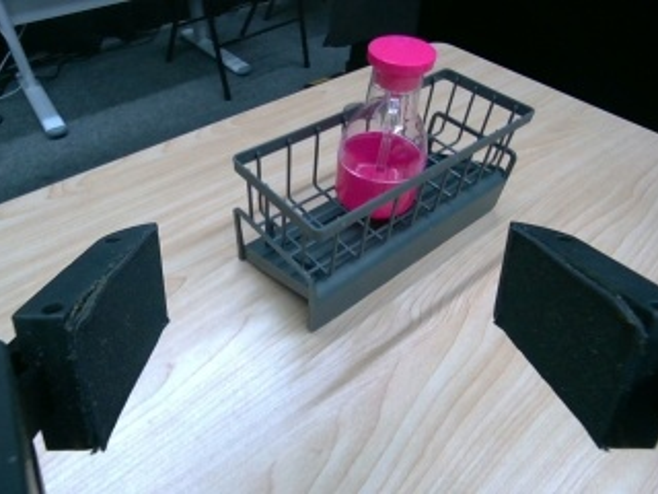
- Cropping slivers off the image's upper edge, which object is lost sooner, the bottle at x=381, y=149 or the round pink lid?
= the round pink lid
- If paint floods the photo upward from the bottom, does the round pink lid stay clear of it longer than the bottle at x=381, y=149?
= yes
